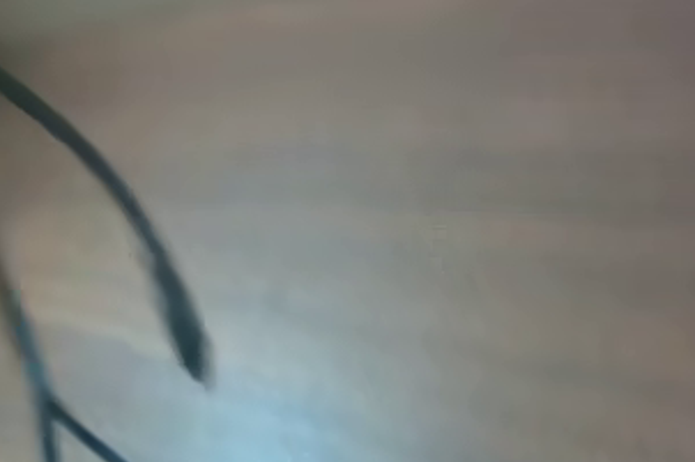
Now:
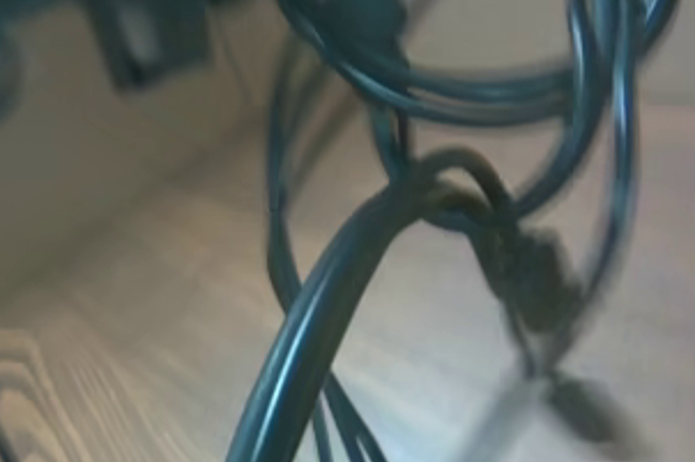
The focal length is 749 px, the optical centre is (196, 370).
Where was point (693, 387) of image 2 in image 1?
[389, 239]
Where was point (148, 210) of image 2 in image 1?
out of view
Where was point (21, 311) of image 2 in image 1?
out of view
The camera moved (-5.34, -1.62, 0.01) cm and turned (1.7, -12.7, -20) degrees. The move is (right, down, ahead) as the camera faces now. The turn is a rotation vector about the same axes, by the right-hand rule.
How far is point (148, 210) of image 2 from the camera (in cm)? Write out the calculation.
Match in image 1: out of view, so can't triangulate
Depth by eye: about 98.4 cm
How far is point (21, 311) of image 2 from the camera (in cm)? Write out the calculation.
Match in image 1: out of view, so can't triangulate
Depth by eye: about 93.6 cm
